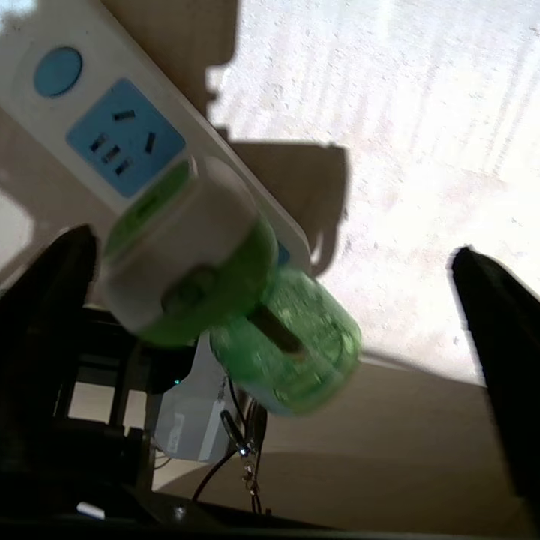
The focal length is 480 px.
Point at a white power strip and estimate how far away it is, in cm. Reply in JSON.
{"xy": [48, 53], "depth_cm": 19.3}
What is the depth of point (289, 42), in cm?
20.6
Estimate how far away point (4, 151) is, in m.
0.219
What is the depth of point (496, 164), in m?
0.234
